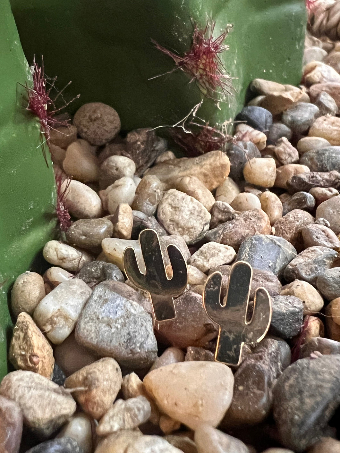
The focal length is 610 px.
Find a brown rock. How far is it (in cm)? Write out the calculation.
Position in the image: (196, 168)
Edge pixels: (147, 172), (230, 167)
Span in pixels = √((230 - 147)² + (172 - 167)²) = 83 px
True span ≈ 1.5 cm
Depth = focal length · true span / span in pixels = 610 · 1.5 / 83 = 11.0 cm
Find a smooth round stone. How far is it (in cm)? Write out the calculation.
Position in the image: (191, 390)
Edge pixels: (144, 384), (232, 397)
Span in pixels = √((232 - 144)² + (397 - 384)²) = 89 px
True span ≈ 1.1 cm
Depth = focal length · true span / span in pixels = 610 · 1.1 / 89 = 7.5 cm
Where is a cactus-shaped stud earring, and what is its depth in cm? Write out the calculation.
Position in the image: (236, 312)
Edge pixels: (235, 263), (237, 364)
Span in pixels = √((237 - 235)² + (364 - 263)²) = 101 px
True span ≈ 1.3 cm
Depth = focal length · true span / span in pixels = 610 · 1.3 / 101 = 7.9 cm
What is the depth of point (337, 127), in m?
0.128
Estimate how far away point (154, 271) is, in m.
0.080
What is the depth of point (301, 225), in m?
0.102
